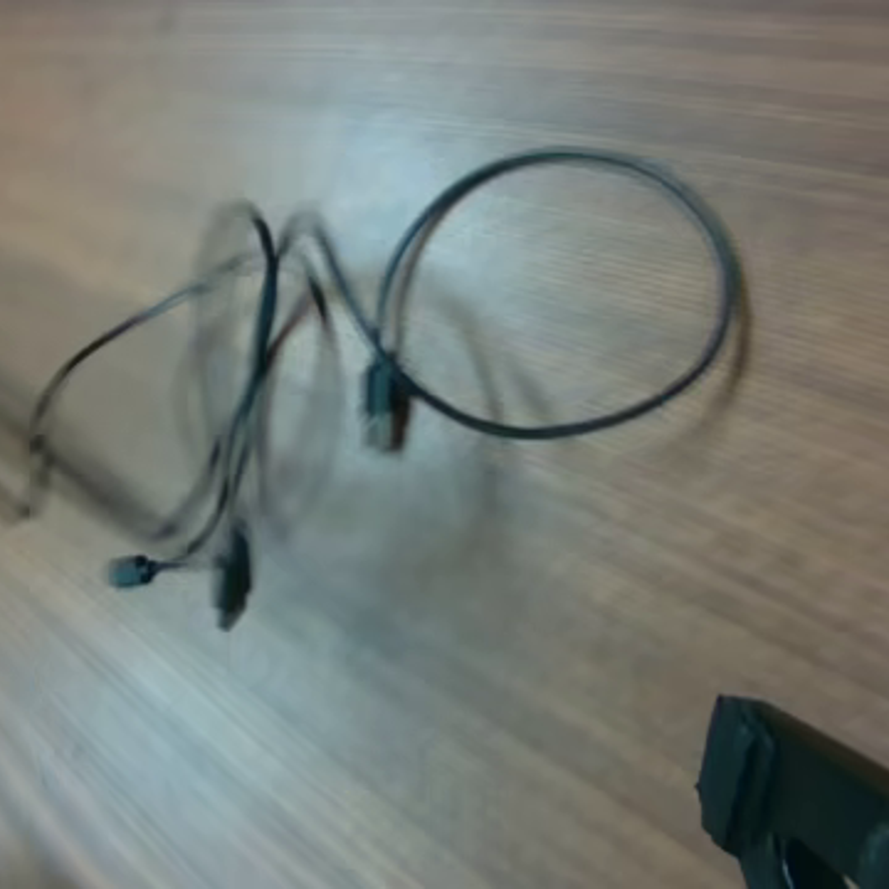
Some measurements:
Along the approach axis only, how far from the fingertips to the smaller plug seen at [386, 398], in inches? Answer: Still 7.9 inches.
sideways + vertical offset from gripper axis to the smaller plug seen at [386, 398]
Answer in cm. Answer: Shift 1.6 centimetres right and 3.6 centimetres down.
